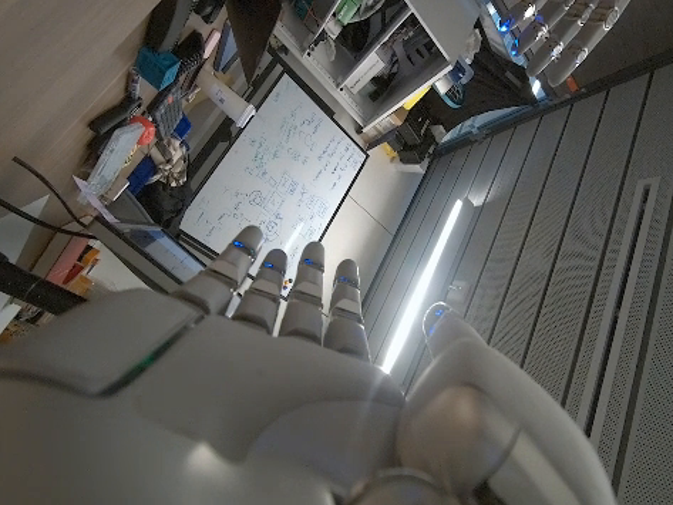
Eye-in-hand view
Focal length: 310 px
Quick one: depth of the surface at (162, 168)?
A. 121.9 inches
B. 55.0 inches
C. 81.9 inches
B
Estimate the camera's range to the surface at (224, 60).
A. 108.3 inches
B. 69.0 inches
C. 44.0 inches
C
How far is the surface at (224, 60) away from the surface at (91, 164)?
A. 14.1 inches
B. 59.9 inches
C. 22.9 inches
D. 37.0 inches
C
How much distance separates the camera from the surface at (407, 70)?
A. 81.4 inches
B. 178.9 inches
A
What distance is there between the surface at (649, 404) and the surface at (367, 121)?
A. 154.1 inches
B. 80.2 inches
B
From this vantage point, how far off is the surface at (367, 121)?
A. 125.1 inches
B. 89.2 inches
B
